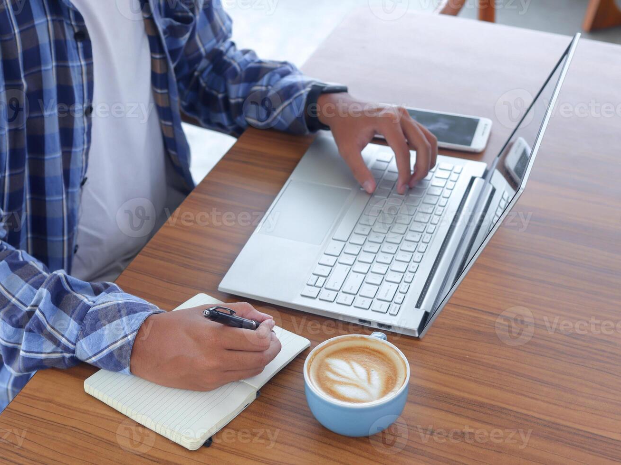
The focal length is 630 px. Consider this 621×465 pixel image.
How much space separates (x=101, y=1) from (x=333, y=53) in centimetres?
50

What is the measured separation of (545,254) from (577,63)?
0.58m

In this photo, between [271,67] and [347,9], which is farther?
[347,9]

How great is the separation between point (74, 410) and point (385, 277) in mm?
394

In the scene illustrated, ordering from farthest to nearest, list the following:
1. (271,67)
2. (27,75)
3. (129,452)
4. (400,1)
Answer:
(400,1) → (271,67) → (27,75) → (129,452)

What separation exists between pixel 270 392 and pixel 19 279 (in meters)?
0.33

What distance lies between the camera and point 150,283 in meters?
0.80

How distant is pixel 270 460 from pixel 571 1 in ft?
10.4

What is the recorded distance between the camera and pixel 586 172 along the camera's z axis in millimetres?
996

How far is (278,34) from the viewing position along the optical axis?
3.10 metres

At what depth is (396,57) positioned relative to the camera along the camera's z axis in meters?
1.28

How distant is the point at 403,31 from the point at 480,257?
2.32 ft

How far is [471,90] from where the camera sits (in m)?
1.17

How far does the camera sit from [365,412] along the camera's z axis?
0.58 meters

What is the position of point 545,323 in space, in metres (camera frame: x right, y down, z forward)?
(0.28, 0.11, 0.75)

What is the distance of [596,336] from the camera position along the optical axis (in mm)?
738

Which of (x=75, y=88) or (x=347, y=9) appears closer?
(x=75, y=88)

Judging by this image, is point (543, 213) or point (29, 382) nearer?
point (29, 382)

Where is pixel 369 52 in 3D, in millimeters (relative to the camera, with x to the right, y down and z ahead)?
(122, -374, 1305)

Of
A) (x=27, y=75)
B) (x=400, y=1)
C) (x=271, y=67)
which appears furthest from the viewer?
(x=400, y=1)

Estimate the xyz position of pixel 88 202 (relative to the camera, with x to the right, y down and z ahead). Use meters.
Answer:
(-0.38, -0.05, 1.05)

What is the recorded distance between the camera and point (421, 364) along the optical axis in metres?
0.70

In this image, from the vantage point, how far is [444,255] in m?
0.83
